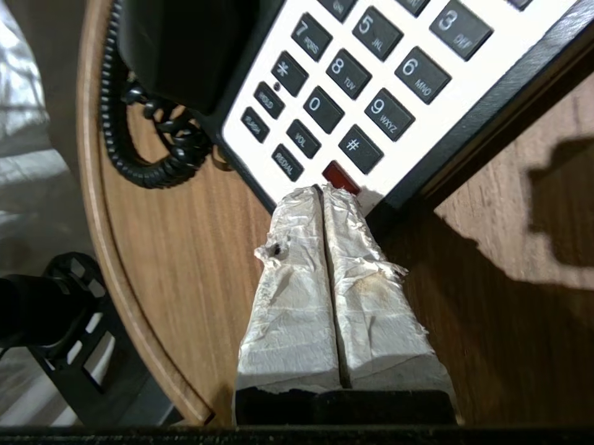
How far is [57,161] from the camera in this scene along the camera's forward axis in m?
0.489

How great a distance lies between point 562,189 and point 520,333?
55 mm

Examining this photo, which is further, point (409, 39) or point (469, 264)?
point (469, 264)

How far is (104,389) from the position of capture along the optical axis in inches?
19.25

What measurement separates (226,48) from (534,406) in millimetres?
181

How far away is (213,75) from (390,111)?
0.080 metres

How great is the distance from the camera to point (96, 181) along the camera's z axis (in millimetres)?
300

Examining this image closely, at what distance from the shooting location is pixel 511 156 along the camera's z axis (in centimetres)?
14.5

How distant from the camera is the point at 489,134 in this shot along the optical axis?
118 millimetres

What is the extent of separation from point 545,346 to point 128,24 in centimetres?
19.6

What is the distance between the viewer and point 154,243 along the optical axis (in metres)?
0.272

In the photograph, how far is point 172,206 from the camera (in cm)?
25.7

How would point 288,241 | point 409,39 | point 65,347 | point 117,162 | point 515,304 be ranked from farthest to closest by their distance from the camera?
1. point 65,347
2. point 117,162
3. point 515,304
4. point 409,39
5. point 288,241

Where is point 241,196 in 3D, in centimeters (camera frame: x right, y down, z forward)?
(-3.1, -1.5, 22.2)

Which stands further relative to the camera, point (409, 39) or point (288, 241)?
point (409, 39)

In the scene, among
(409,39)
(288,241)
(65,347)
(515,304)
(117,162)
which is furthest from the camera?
(65,347)

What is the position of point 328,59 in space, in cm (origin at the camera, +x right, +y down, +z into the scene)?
(1.1, -5.6, 13.7)

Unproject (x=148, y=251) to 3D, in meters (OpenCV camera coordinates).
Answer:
(-0.105, 0.021, 0.277)

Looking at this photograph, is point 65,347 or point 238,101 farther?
point 65,347

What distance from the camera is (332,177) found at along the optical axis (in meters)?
0.146

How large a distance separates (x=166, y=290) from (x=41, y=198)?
1.171 feet

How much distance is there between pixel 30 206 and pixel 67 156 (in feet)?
0.292

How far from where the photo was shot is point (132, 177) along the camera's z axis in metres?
0.252
